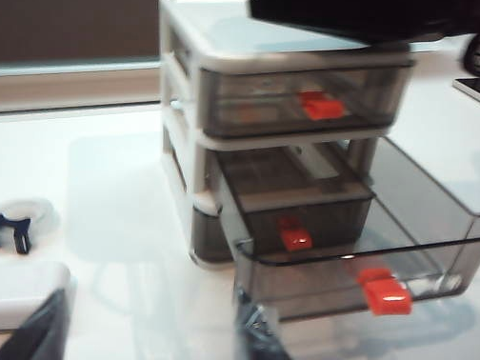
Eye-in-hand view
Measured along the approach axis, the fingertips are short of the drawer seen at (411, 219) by 0.149 m.
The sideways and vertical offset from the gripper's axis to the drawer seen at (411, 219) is 0.145 m right and 0.100 m down.
